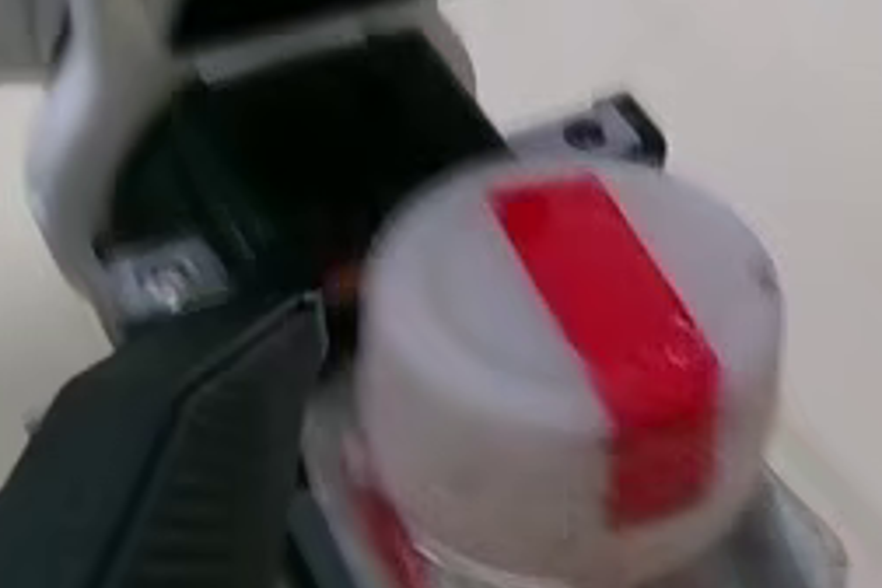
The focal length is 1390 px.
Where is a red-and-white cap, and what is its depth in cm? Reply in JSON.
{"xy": [568, 369], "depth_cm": 11.9}
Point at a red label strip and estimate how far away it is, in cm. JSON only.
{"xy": [656, 369], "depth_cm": 11.9}
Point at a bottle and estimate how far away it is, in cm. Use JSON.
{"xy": [561, 516], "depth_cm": 12.2}
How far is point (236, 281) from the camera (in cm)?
17.0
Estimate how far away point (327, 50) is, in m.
0.190
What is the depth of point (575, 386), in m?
0.118
